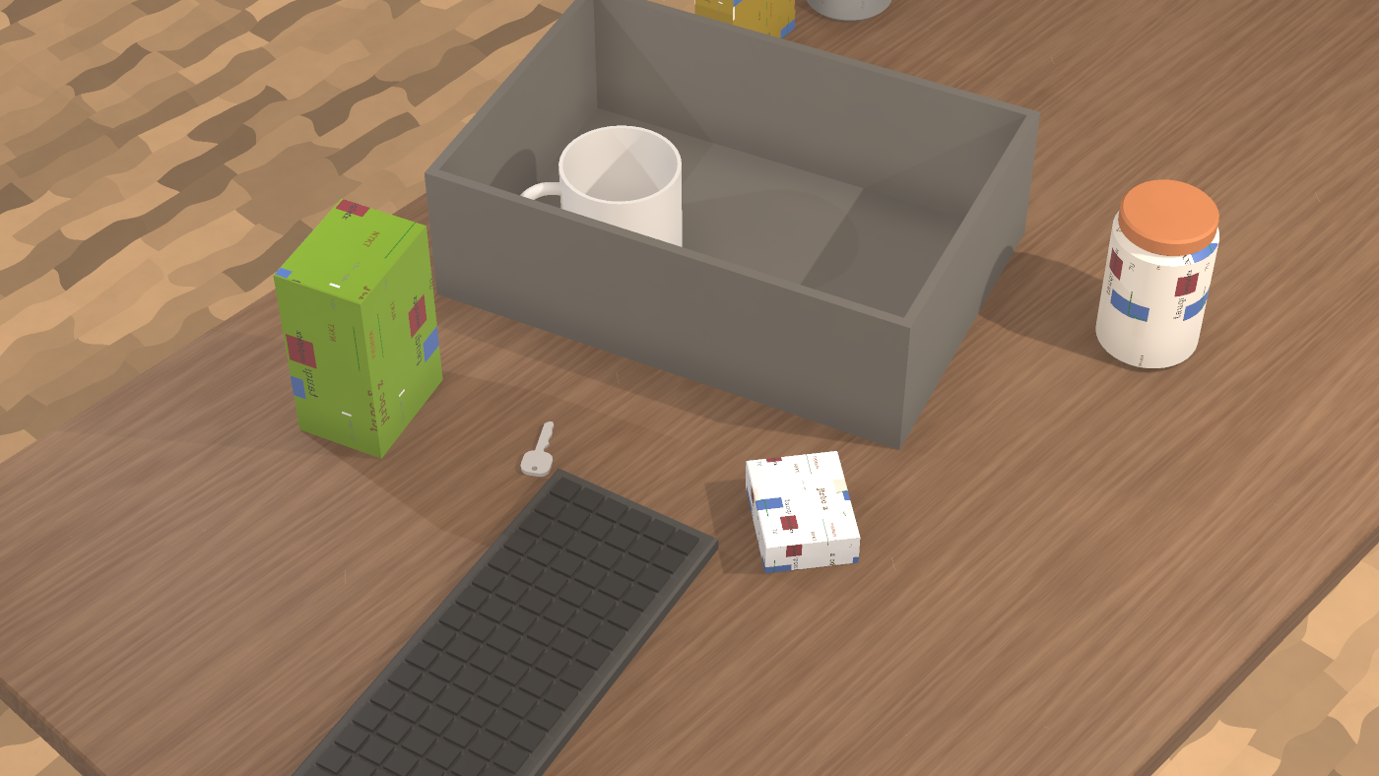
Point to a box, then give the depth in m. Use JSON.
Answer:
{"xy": [802, 512], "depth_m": 1.602}

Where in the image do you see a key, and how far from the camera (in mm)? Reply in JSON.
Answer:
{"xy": [539, 456], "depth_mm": 1673}

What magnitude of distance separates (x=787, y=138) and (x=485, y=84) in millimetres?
1449

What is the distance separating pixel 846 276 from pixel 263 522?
48.5 cm

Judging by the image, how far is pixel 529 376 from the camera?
173.4 cm

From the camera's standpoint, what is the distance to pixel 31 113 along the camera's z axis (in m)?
3.22

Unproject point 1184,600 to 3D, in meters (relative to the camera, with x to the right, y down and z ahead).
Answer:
(0.332, 0.143, 1.582)

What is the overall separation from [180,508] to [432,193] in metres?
0.29

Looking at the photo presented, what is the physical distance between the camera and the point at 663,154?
1.79 meters

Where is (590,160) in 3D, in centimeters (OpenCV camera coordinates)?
(-7.6, -17.5, 180.6)

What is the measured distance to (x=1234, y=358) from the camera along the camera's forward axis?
1.75 m

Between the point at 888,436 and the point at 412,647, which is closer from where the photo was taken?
the point at 412,647

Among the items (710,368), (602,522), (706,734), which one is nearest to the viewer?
(706,734)

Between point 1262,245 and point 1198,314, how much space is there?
159 millimetres

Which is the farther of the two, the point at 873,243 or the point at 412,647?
the point at 873,243

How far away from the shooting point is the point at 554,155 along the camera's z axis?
190.1 centimetres

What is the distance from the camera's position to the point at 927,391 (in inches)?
67.10

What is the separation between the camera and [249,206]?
308.4 cm

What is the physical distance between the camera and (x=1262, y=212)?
1864 mm
